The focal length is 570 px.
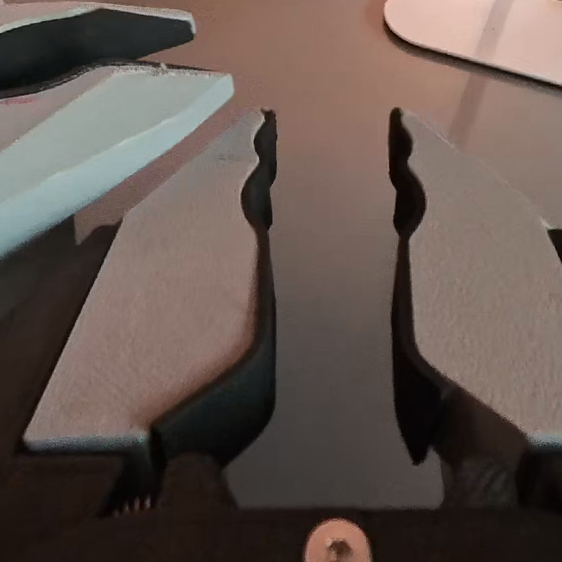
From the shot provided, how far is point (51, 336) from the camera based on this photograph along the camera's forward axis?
8.1 centimetres

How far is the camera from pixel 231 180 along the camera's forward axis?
10.5 cm

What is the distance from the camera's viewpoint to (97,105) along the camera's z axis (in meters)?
0.10

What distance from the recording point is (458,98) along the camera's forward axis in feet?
0.75

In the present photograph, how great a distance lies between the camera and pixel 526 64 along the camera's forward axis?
225 mm

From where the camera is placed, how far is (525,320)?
3.05 inches

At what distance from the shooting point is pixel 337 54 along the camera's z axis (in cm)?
25.3
